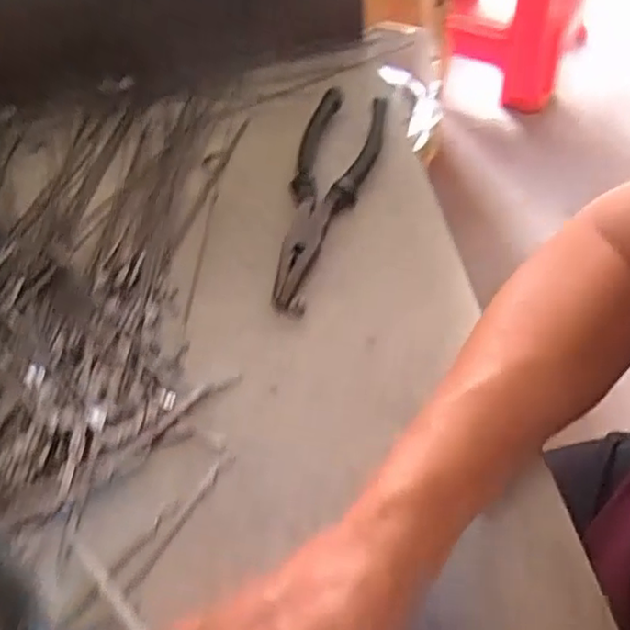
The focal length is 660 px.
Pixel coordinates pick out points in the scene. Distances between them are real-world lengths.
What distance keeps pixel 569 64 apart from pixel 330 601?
1.709 meters

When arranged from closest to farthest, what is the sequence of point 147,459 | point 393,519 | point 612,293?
point 393,519, point 612,293, point 147,459

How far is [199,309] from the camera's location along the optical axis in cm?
41.0

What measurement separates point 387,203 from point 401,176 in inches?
0.96

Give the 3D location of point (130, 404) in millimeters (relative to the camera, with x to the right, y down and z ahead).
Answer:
(-100, 48, 367)

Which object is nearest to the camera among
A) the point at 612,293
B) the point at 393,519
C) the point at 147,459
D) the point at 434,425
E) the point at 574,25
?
the point at 393,519

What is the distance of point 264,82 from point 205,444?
0.297m

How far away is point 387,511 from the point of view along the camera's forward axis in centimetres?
24.5

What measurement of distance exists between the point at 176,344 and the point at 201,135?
7.09 inches

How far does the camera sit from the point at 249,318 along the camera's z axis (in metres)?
0.400

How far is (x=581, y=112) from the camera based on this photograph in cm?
178.2

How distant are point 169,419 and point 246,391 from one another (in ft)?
0.144

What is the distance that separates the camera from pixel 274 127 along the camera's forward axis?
48.7 cm

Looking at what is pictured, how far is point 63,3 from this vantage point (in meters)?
0.644

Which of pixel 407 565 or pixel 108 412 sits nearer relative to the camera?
pixel 407 565

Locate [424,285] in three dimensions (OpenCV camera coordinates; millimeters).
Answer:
(67, -18, 402)

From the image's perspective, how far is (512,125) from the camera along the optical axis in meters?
1.598

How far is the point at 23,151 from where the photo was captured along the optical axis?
49.2 centimetres

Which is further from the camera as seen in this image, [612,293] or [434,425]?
[612,293]

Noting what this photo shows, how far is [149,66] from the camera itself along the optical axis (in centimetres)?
70.2

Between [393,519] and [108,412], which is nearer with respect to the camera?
[393,519]

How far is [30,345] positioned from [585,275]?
301 millimetres

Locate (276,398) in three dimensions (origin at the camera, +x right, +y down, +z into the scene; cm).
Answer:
(-2.1, 4.5, 37.0)
